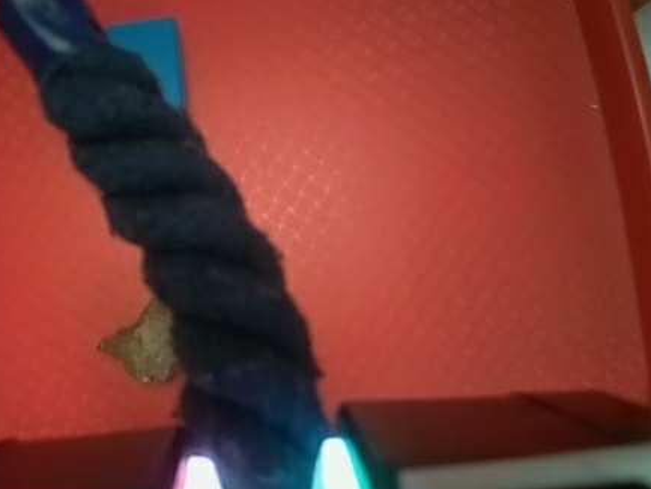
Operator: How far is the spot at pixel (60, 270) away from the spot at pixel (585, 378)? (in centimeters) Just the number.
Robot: 24.3
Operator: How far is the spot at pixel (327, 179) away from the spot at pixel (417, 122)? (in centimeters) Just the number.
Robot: 4.7
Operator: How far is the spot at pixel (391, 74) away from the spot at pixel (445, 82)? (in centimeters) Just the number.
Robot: 2.4
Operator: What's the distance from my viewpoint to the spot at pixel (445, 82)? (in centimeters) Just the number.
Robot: 22.9
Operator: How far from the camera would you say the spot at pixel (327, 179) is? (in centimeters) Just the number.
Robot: 22.0
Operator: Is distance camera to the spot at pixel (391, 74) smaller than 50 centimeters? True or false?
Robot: True.
